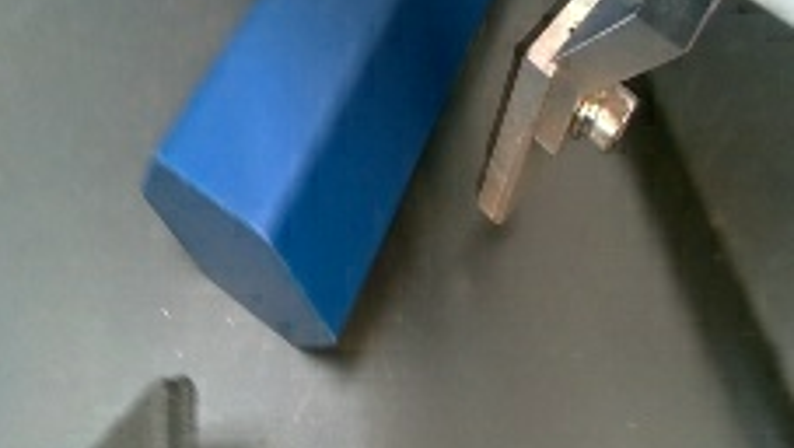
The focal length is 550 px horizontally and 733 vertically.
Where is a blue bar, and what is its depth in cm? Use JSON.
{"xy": [285, 173], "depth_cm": 9.8}
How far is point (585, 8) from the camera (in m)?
0.110
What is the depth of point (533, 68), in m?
0.109
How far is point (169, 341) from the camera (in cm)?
13.3
